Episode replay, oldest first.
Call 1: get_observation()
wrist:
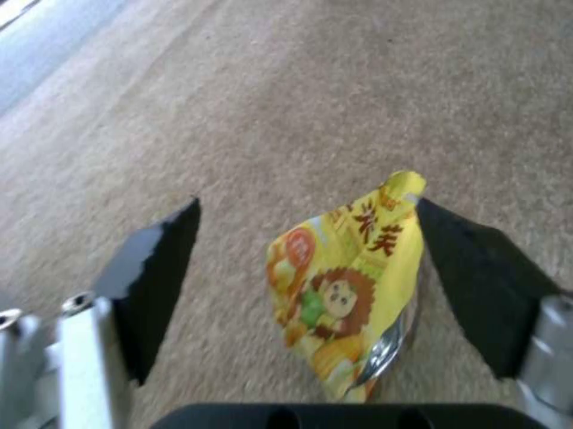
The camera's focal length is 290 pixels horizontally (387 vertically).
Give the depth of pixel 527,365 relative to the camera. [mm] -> 75 millimetres
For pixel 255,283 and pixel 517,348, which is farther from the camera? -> pixel 255,283
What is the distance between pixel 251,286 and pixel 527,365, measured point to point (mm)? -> 162 millimetres
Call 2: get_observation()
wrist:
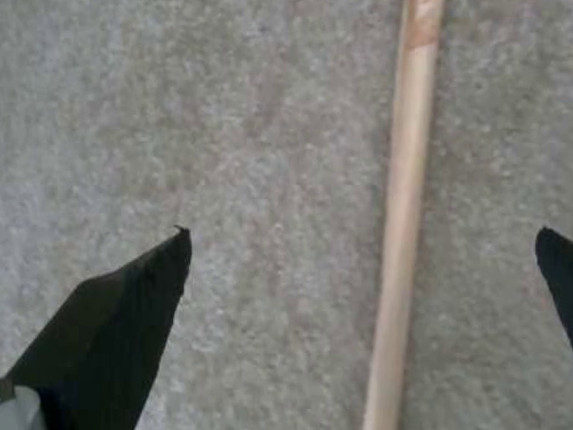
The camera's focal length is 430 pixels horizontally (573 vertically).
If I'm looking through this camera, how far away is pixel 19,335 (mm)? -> 256 millimetres
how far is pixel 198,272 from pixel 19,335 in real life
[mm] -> 126 millimetres
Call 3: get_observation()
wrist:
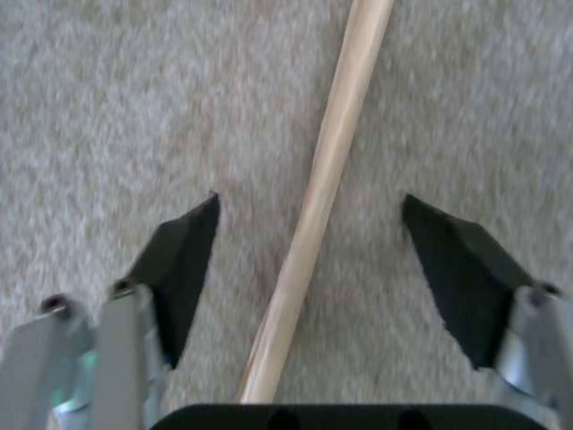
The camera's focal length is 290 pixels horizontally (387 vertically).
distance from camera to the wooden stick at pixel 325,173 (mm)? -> 125 millimetres
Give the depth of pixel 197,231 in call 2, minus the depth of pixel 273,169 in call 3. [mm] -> 72 millimetres
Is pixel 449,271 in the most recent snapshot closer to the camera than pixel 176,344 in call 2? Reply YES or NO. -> YES
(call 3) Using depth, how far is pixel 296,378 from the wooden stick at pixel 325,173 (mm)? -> 73 millimetres
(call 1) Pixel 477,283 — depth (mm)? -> 91 millimetres
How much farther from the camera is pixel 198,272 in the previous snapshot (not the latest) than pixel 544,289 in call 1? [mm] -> 130 millimetres
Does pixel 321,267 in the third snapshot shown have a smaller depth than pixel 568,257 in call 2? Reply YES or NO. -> NO
